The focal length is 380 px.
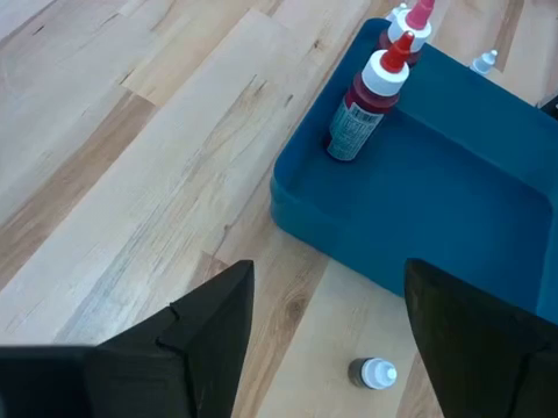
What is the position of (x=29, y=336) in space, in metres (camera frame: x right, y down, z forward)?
(-0.149, 0.076, 0.231)

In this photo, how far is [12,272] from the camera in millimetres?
242

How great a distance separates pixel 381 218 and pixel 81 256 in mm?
224

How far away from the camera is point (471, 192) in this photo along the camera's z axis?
338 millimetres

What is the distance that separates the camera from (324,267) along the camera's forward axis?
0.930ft

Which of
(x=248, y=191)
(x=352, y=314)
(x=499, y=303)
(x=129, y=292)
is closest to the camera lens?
(x=499, y=303)

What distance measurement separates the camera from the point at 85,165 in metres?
0.278

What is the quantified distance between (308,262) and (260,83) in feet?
0.550

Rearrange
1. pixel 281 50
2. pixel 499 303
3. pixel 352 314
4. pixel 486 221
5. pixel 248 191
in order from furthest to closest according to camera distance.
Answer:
pixel 281 50
pixel 486 221
pixel 248 191
pixel 352 314
pixel 499 303

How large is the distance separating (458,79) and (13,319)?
14.39 inches

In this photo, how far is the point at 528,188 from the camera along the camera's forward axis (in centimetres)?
35.2

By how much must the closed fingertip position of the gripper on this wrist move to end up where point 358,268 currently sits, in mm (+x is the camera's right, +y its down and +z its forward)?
(44, 24, 169)

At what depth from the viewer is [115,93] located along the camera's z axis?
30.5 centimetres

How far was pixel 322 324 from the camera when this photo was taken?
267mm

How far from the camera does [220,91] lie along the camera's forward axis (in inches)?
12.85

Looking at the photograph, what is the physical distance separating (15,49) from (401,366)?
0.380m

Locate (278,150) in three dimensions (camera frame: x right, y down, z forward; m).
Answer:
(0.000, -0.049, 0.315)

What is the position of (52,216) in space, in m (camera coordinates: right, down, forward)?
(-0.152, 0.005, 0.260)

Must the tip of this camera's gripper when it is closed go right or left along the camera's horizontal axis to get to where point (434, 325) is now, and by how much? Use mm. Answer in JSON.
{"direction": "right", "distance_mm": 20}

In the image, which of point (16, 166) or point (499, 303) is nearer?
point (499, 303)

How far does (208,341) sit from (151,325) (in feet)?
0.035

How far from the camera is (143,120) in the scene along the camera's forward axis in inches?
11.85

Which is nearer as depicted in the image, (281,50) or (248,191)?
(248,191)

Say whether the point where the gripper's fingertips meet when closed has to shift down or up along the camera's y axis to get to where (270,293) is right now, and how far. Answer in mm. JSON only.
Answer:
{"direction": "down", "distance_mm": 40}

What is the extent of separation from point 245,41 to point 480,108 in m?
0.221

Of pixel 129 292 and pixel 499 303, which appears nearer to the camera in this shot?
pixel 499 303

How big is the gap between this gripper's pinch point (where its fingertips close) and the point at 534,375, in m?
0.060
